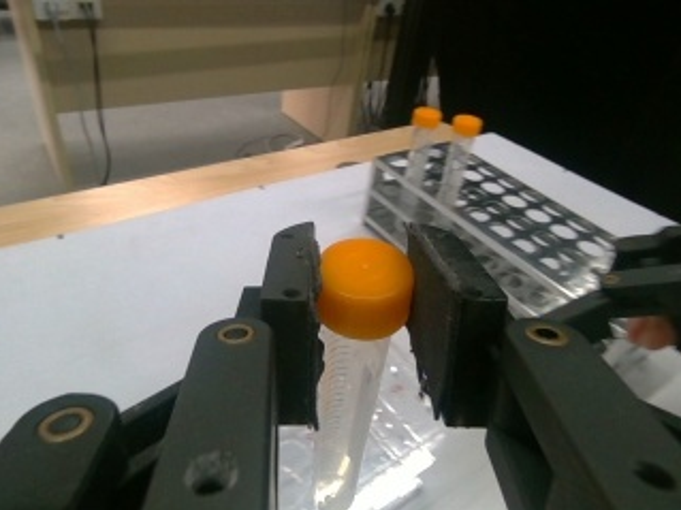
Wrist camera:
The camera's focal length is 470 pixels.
Tell me how far into the scene the spot at pixel (118, 26) sits, measured from the camera. Give it in m. Round it. Number only. 1.32
Is the orange cap located at (363, 287) or the spot at pixel (658, 289) the nearer one? orange cap located at (363, 287)
Estimate the real-world distance between the spot at pixel (598, 432) and the orange cap located at (363, 287). Give it in m. Round it. Number only. 0.05
Say the depth of the spot at pixel (65, 244). Give it in m. Round it. Number only. 0.38
Is the spot at pixel (163, 359) farther from the camera than the spot at pixel (598, 432)? Write 1 for yes and 0 for no. 1
distance from camera to the spot at pixel (558, 129), in m? Round it. Number only. 1.26
Is the separation between the spot at pixel (163, 316) and the camera under 0.7 m? Write 1 for yes and 0 for no. 1
Say how far the spot at pixel (658, 289) is from the spot at pixel (558, 129). Give it in m. Round it. Number only. 1.21
